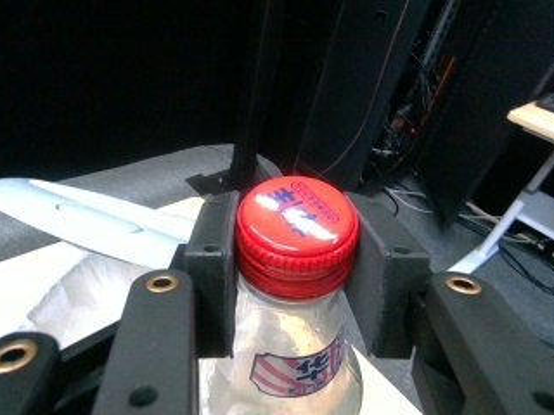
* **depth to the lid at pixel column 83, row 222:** 16.3 centimetres.
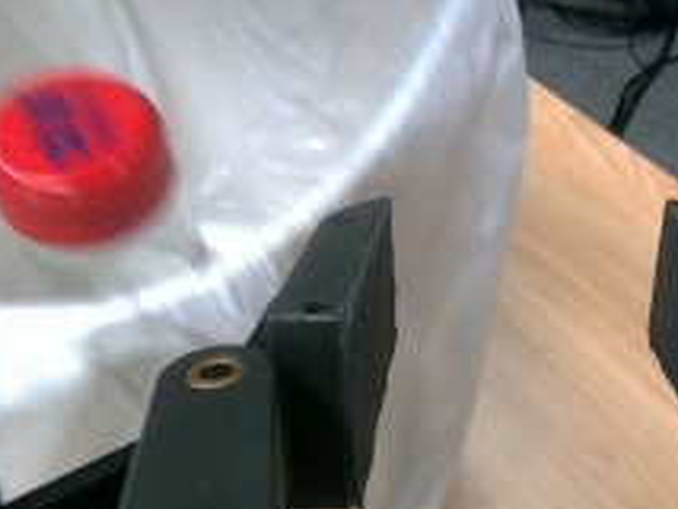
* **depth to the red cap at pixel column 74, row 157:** 11.4 centimetres.
